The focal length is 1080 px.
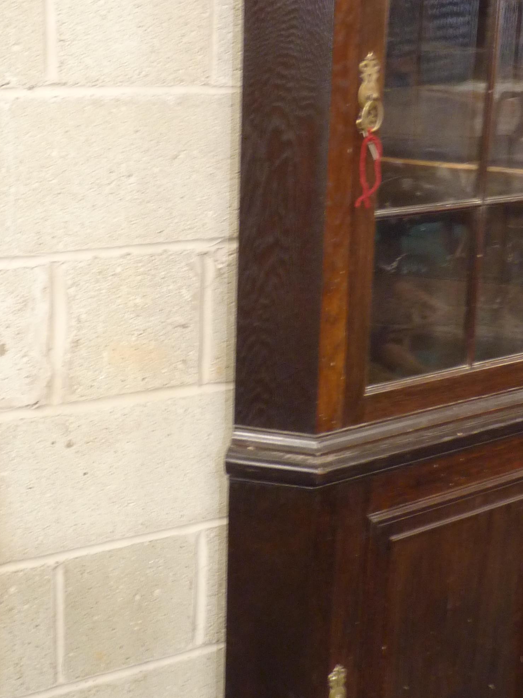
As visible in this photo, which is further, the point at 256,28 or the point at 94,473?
the point at 94,473

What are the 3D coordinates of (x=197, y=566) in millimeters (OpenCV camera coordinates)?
(-102, 345, 1777)

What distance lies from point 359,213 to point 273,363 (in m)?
0.24

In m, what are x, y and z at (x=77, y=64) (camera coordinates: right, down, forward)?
(-0.25, -0.38, 1.43)

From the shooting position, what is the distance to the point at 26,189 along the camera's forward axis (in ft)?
4.76

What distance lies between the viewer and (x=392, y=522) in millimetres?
1604

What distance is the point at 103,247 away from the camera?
153cm

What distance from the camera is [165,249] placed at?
5.16 ft

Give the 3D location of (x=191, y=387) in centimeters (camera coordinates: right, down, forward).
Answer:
(-11, 6, 167)

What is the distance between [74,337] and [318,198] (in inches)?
16.5

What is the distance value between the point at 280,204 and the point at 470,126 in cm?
31

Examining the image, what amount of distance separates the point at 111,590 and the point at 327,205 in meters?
0.72

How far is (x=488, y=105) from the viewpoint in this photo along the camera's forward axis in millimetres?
1478

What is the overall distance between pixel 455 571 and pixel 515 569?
5.2 inches

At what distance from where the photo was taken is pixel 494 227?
5.08ft

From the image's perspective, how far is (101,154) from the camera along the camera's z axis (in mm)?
1480

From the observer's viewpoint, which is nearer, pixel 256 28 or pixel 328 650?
pixel 256 28

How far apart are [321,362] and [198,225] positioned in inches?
11.6

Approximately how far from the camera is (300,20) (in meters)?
1.32

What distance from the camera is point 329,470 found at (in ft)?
4.83
